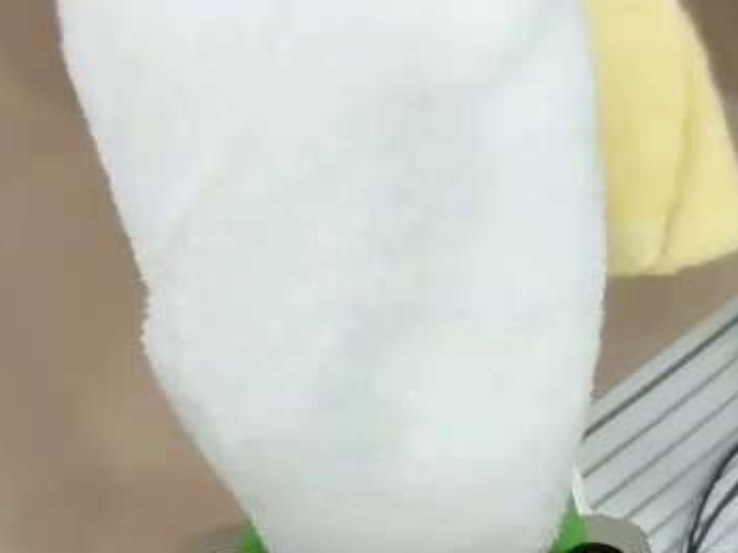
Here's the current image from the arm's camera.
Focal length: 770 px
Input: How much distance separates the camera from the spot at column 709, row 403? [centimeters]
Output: ~55.6 cm
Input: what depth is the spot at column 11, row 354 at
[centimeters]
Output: ~28.4 cm
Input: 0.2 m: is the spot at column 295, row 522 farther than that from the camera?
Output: No
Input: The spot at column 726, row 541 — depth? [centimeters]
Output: ~58.9 cm
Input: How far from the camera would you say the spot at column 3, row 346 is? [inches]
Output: ~11.1 in
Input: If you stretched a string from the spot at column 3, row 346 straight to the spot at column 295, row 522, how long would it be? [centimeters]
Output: ~22.6 cm
